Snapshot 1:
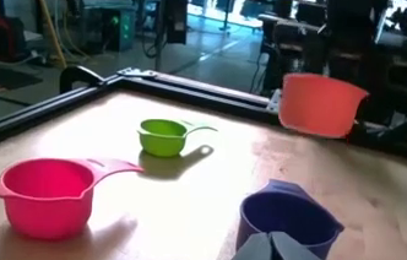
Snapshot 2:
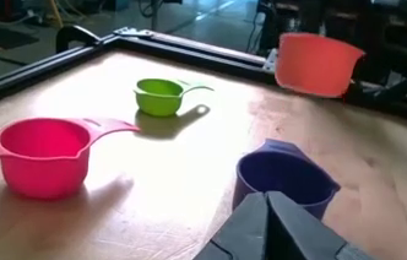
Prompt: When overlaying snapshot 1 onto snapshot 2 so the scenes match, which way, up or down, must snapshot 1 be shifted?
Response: up

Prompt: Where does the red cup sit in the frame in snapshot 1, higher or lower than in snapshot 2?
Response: lower

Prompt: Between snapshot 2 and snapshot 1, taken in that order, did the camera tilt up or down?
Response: up

